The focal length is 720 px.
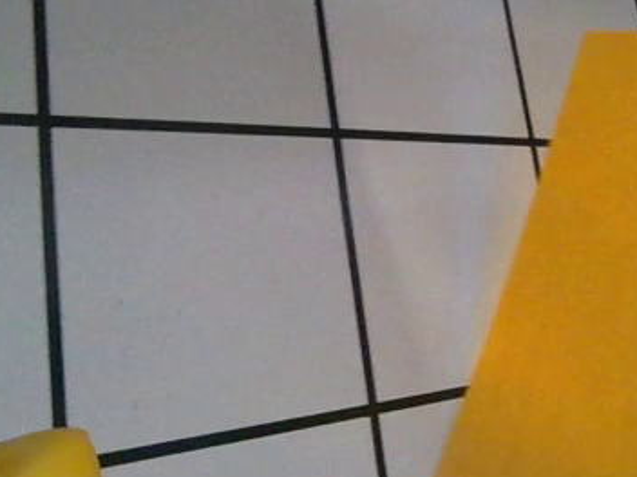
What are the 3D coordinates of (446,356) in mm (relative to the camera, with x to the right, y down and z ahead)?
(48, 44, 268)

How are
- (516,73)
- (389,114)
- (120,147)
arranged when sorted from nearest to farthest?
(120,147), (389,114), (516,73)

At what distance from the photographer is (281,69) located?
0.261m

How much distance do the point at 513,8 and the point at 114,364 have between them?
0.235 m

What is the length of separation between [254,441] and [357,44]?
0.501 ft

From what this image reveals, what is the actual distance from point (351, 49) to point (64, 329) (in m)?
0.147

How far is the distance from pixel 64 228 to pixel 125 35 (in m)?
0.068

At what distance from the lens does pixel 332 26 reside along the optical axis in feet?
0.901

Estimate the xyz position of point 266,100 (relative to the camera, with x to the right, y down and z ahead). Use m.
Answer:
(-0.018, -0.049, 0.255)

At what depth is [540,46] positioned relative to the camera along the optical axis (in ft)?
1.074

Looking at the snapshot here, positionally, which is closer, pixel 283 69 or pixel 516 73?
pixel 283 69

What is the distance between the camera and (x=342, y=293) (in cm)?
25.4

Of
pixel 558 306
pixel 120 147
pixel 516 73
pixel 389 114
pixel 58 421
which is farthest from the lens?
pixel 516 73

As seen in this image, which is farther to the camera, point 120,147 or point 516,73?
point 516,73

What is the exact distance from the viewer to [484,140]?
299 millimetres

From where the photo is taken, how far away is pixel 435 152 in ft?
0.936

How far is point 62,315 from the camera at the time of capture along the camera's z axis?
212 millimetres

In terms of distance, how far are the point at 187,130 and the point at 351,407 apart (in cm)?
10.8

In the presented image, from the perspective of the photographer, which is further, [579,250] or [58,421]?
[579,250]

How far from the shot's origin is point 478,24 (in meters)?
0.311

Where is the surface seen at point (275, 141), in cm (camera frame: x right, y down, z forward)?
(-1.5, -3.4, 25.4)

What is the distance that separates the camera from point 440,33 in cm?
30.0

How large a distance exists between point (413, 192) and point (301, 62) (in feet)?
0.214
